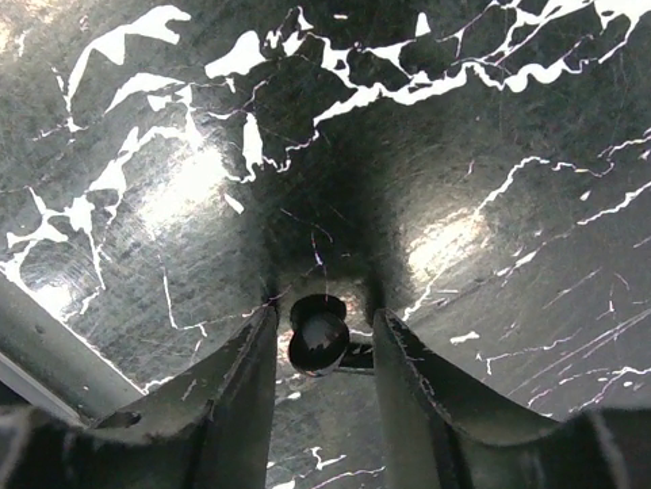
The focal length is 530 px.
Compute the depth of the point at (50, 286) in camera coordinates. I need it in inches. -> It's about 5.7in away.
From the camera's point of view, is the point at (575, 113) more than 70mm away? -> Yes.
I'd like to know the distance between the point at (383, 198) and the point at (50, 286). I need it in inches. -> Roughly 3.7in.
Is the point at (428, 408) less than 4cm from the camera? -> No.
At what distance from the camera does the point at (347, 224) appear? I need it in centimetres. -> About 14.0cm from the camera.
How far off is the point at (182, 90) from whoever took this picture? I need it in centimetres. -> It's 12.4cm away.
